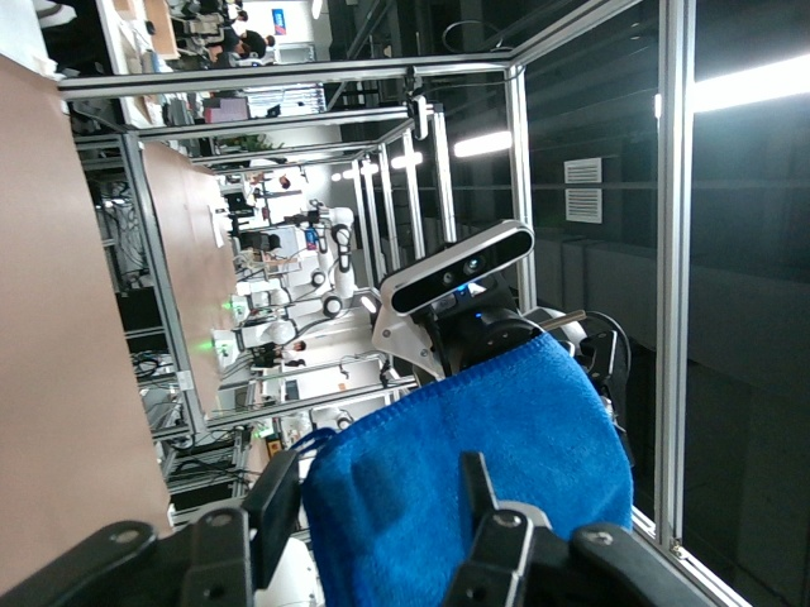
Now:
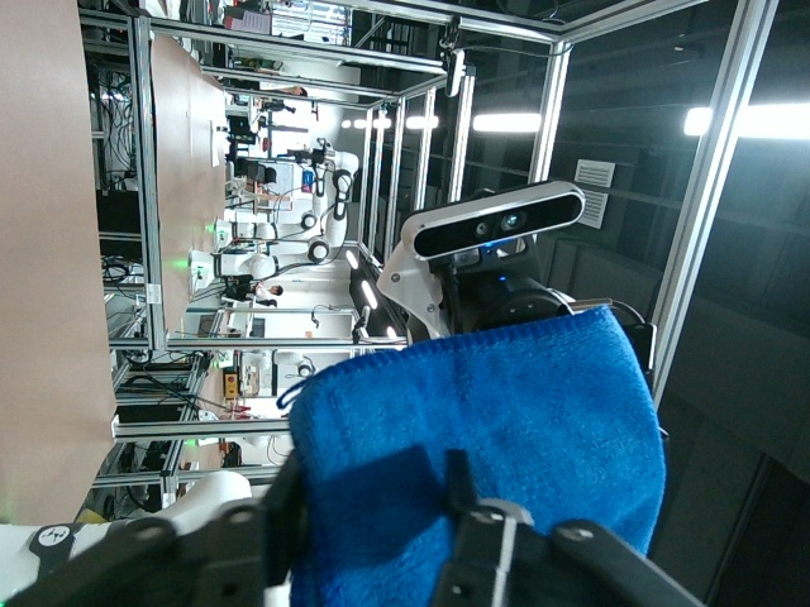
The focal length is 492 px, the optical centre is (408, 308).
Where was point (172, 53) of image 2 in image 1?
[162, 155]
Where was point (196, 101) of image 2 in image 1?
[192, 192]
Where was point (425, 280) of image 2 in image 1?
[413, 329]
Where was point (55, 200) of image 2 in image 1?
[81, 316]
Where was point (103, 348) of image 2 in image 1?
[147, 442]
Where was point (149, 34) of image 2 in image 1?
[139, 145]
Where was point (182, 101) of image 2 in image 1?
[179, 196]
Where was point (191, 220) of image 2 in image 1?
[207, 303]
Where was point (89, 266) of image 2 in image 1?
[121, 368]
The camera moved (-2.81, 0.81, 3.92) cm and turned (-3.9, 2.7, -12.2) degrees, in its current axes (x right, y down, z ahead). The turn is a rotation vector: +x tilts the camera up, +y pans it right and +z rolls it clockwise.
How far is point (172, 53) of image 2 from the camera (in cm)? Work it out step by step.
Match in image 1: (162, 155)
Lens distortion: small
Without the rotation = (162, 155) rotated by (3.9, -2.7, 12.2) degrees = (169, 59)
Shift in y = 59 - 53 = 6 px, too small to triangulate
Depth by eye ≈ 189.7 cm
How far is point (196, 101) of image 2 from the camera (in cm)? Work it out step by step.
Match in image 1: (192, 192)
Lens distortion: small
Without the rotation = (192, 192) rotated by (3.9, -2.7, 12.2) degrees = (193, 106)
Shift in y = 106 - 101 = 5 px, too small to triangulate
Depth by eye ≈ 247.4 cm
